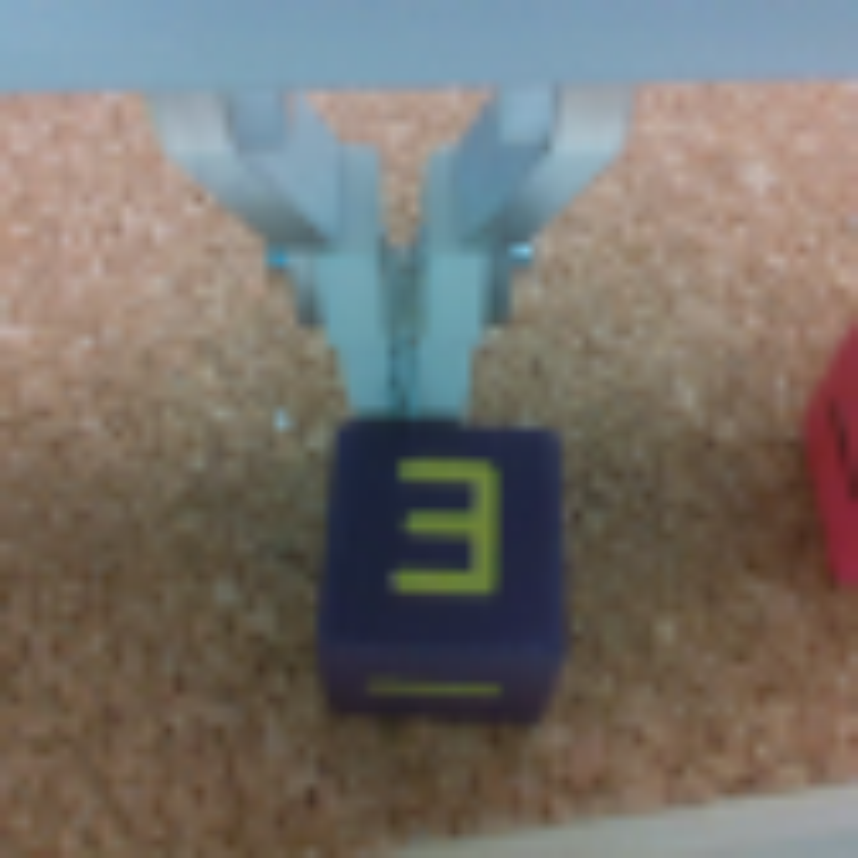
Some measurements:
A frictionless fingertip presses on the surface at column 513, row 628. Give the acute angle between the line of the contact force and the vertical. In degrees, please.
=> 10 degrees.
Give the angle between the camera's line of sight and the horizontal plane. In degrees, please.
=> 60 degrees.
